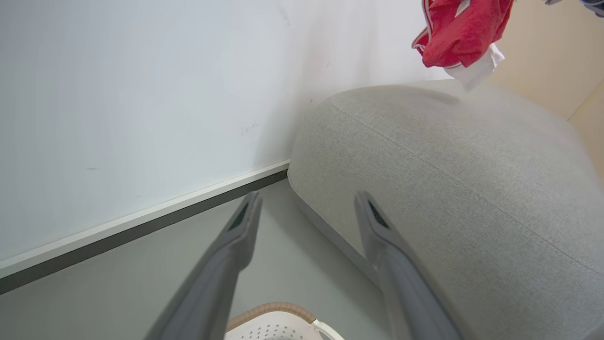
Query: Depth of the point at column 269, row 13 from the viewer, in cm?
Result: 40.8 cm
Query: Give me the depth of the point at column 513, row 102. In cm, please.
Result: 63.7 cm
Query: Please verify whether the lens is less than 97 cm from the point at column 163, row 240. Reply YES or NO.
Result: YES
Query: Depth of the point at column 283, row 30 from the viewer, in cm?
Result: 44.8 cm
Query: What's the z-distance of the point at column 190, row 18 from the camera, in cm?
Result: 33.3 cm
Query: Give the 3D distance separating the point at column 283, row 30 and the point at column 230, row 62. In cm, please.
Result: 12.7 cm
